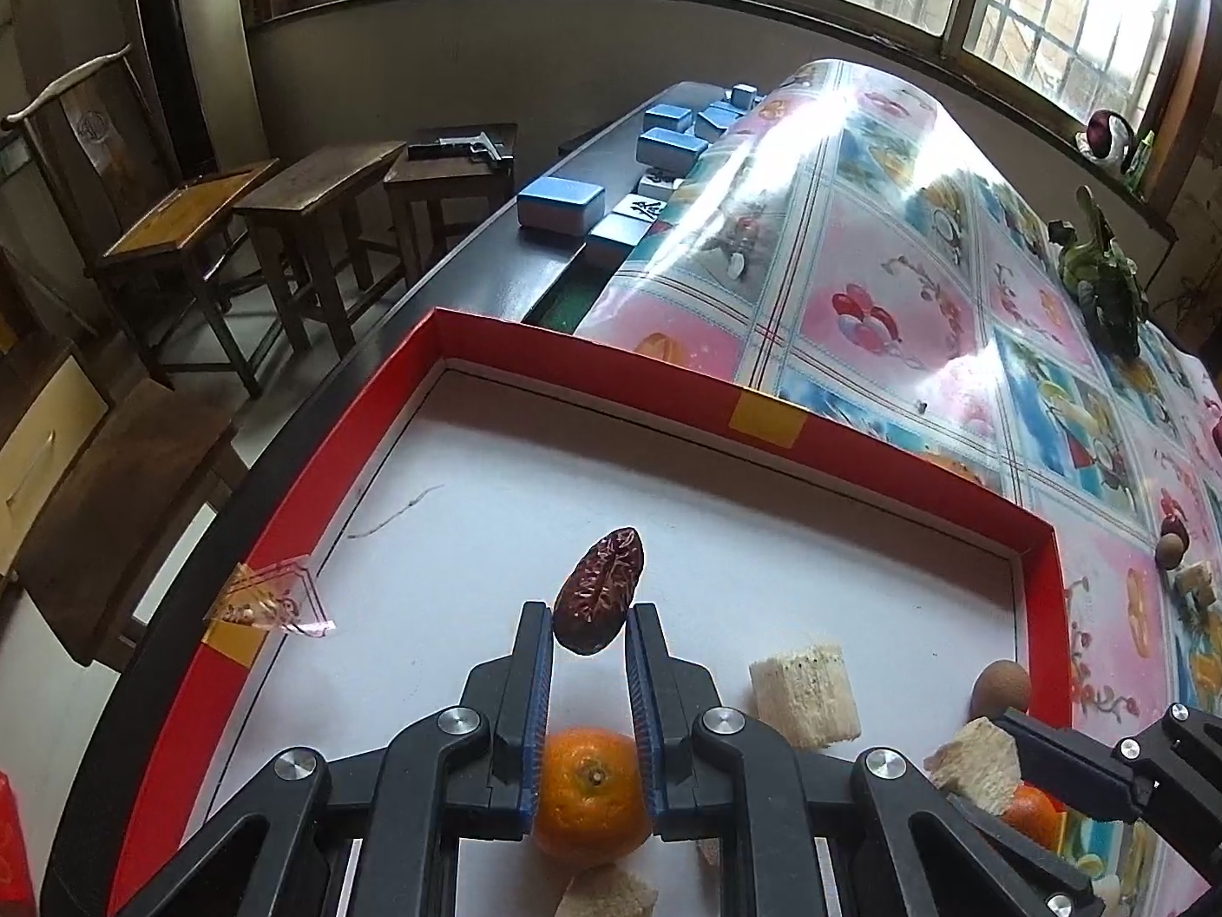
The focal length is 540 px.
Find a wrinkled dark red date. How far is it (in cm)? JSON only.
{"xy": [599, 591], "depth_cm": 11.9}
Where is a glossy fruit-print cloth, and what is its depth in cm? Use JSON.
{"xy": [939, 293], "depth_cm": 26.5}
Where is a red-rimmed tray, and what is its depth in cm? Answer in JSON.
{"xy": [765, 422], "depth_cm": 17.5}
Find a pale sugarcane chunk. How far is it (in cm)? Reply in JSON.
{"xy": [606, 913], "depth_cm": 9.5}
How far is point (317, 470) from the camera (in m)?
0.142
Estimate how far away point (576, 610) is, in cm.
11.8
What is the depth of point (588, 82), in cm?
100.0
